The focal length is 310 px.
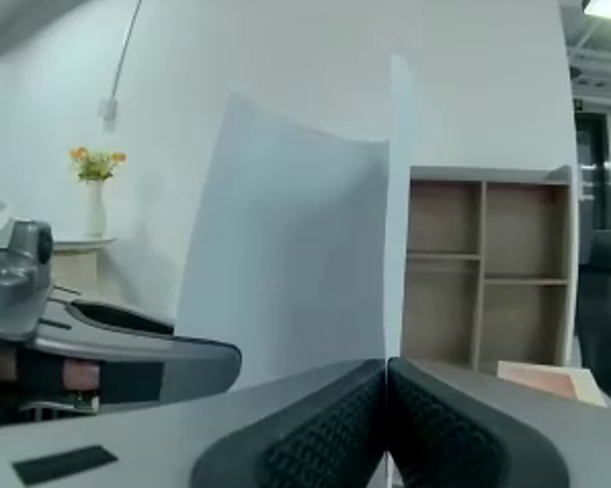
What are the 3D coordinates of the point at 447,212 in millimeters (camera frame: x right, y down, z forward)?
(430, -93, 867)

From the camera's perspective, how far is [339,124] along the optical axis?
975 mm

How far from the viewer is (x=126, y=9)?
1.37 meters

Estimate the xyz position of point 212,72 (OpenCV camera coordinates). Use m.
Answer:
(-0.402, -0.669, 1.154)

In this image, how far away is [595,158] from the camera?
2.63m

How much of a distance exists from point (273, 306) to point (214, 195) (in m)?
0.07

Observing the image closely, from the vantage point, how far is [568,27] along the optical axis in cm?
145.9

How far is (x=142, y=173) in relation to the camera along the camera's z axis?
4.225 feet

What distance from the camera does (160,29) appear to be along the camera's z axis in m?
1.26

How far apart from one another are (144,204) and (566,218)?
152.8 cm

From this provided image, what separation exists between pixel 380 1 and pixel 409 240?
0.89m

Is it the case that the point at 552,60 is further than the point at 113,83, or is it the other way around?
the point at 113,83

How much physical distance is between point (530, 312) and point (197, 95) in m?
1.45

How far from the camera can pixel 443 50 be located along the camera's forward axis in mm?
837

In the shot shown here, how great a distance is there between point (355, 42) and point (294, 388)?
45.16 inches

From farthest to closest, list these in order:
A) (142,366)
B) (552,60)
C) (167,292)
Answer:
(167,292) → (552,60) → (142,366)

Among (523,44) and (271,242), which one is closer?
(271,242)

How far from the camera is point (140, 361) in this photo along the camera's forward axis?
4.93 inches

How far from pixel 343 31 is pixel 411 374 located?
3.873 feet

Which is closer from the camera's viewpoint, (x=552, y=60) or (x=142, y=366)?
(x=142, y=366)

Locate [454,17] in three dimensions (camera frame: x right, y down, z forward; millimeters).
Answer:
(479, -793, 816)

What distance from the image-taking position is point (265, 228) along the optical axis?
0.17 m

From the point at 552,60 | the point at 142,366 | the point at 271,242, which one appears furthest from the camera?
the point at 552,60
